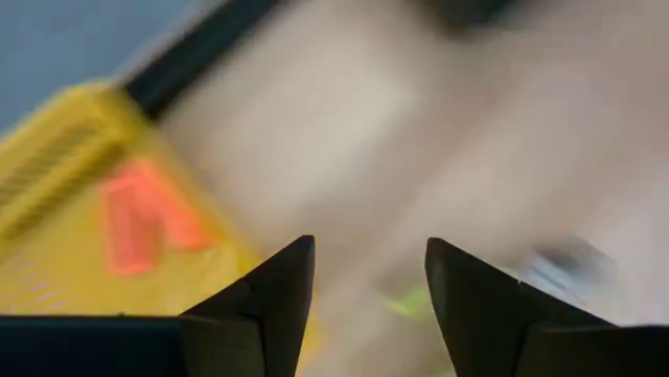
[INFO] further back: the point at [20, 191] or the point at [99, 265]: point at [99, 265]
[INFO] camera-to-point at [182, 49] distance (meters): 0.196
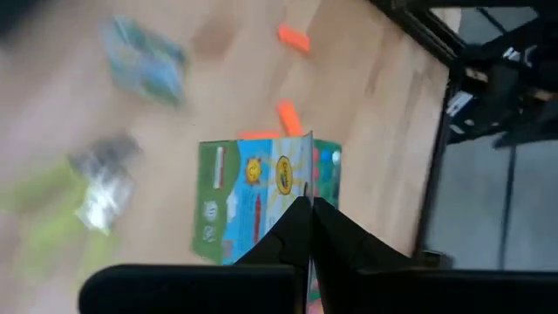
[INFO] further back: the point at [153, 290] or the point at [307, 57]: point at [307, 57]
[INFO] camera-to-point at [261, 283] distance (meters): 0.035
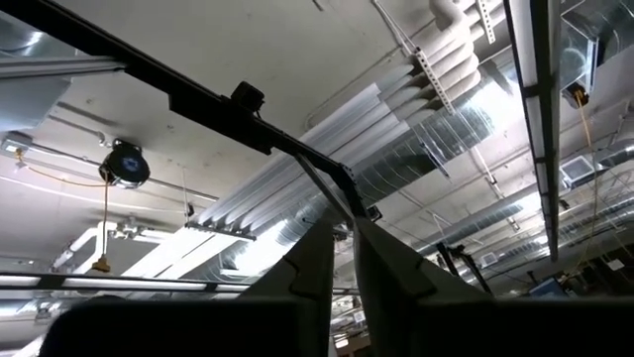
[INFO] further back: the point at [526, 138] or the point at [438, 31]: point at [526, 138]
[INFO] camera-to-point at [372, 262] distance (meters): 0.083
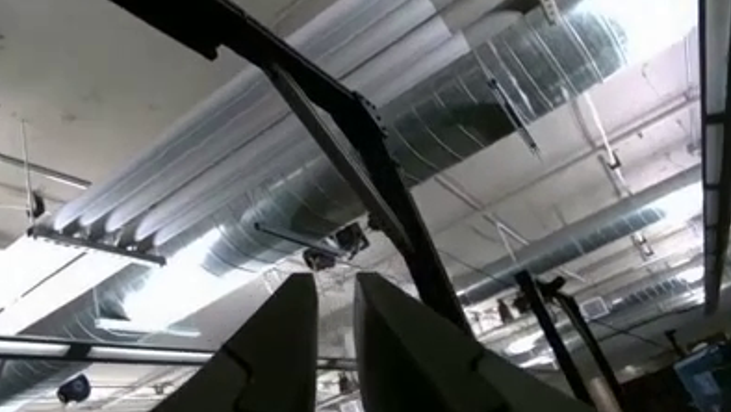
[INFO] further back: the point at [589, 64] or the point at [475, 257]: point at [475, 257]
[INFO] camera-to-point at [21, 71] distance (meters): 2.253
